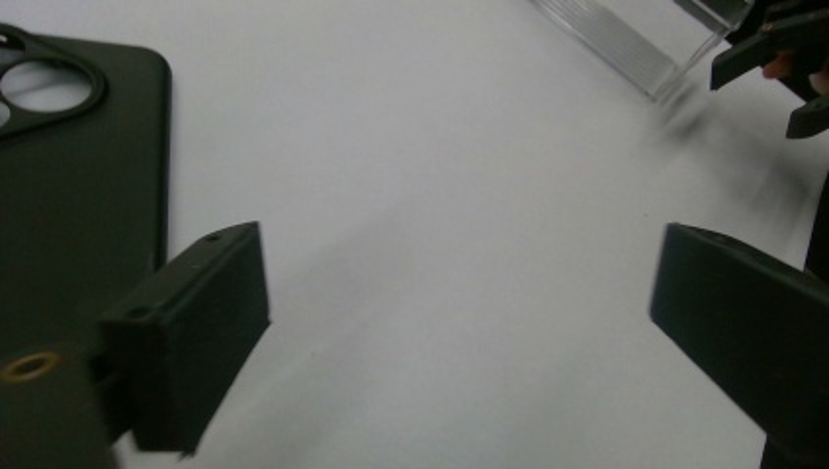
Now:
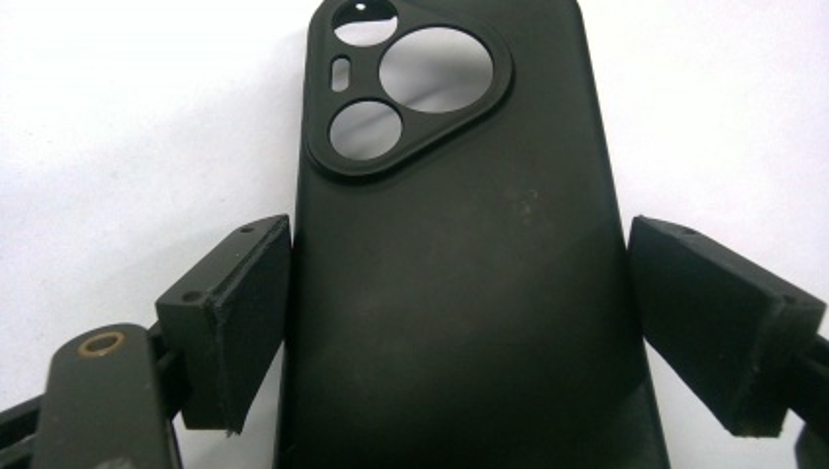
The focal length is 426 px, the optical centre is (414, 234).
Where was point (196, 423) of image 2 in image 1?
on the gripper
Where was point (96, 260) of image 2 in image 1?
out of view
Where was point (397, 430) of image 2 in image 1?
out of view
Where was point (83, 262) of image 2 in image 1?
out of view
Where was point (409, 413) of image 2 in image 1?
out of view
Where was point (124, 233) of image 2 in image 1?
out of view
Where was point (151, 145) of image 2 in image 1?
out of view
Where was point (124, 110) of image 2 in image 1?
out of view
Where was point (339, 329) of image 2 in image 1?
out of view
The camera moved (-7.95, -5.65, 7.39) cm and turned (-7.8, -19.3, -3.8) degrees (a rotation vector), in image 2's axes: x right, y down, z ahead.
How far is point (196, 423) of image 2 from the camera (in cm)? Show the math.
Same point in image 1: it moves with the camera, so can't triangulate
Depth ≈ 6.7 cm
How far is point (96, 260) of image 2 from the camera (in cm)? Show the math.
Same point in image 1: out of view, so can't triangulate
Depth ≈ 11.3 cm
